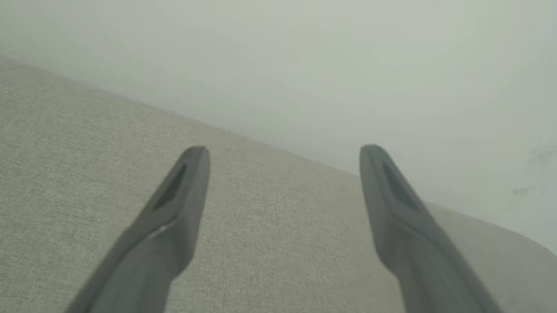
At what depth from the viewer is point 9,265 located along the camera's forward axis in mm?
232

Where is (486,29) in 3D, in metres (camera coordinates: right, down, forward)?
(0.355, -0.218, 0.615)

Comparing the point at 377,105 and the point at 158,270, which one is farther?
the point at 377,105

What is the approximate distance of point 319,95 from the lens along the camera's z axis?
651 mm

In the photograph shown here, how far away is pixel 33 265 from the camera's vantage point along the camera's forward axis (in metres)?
0.24

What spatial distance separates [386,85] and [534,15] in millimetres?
281

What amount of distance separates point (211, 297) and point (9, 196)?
15.6 cm

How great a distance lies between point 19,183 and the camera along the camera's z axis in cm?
28.0

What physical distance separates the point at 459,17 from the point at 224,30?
1.264 feet

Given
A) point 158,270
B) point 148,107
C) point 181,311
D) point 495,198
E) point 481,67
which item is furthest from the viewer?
point 495,198

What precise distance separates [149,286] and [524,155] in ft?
2.89

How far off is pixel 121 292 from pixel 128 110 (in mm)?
395

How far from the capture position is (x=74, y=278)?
0.24 m

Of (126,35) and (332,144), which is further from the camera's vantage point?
(332,144)

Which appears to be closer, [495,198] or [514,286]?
[514,286]

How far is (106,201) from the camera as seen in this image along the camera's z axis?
11.81 inches

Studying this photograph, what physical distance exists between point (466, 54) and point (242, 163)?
460 mm

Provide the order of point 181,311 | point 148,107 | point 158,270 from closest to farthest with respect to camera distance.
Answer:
point 158,270, point 181,311, point 148,107

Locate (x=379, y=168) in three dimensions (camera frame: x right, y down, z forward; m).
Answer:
(0.025, 0.003, 0.093)

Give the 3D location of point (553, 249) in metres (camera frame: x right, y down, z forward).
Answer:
(0.712, 0.243, 0.950)

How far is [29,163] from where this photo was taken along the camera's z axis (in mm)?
298

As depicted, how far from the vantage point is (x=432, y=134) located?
718 millimetres

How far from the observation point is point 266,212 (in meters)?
0.37
